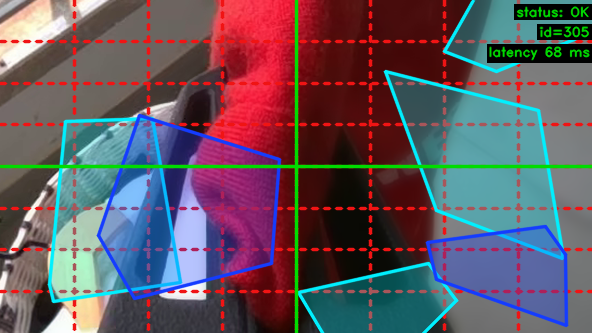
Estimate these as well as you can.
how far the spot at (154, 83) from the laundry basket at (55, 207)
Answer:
42.5 cm
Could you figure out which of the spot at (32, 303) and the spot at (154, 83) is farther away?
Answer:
the spot at (154, 83)
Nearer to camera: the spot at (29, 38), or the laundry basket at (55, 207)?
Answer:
the laundry basket at (55, 207)
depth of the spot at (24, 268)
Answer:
63.6 cm
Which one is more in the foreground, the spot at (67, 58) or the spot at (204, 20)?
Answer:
the spot at (67, 58)
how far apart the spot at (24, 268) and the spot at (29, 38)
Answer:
34.1 cm
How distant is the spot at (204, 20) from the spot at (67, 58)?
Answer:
24.3 cm
